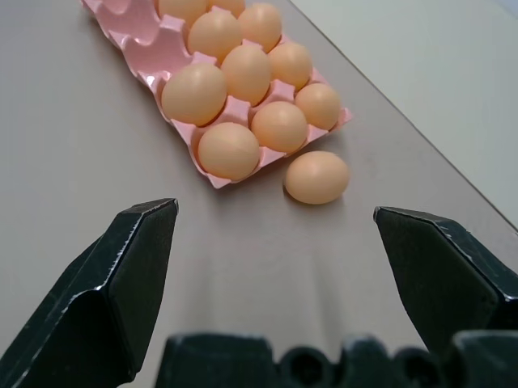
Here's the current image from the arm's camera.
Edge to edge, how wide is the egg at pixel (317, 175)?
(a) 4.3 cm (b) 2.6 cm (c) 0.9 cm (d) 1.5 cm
a
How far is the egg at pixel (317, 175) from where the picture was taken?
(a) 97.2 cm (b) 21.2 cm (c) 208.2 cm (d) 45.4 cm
b
